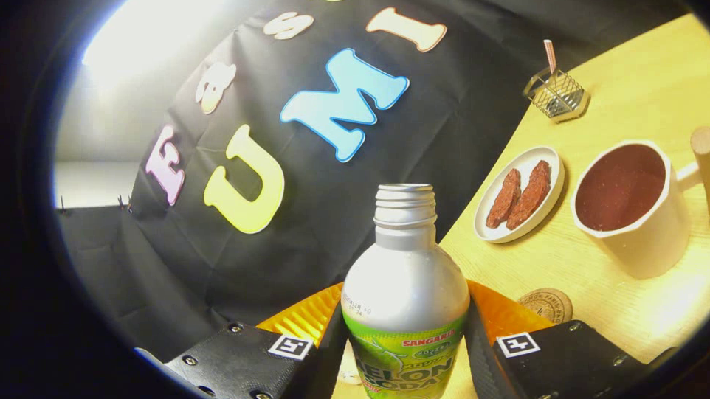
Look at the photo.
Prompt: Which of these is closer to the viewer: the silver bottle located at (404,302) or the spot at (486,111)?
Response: It looks like the silver bottle located at (404,302) is nearer.

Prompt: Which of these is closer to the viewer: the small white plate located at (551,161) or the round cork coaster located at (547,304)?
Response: It looks like the round cork coaster is nearer.

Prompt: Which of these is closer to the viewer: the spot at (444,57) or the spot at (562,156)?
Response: It looks like the spot at (562,156) is nearer.

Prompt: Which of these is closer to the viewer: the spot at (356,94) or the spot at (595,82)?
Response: It looks like the spot at (595,82) is nearer.

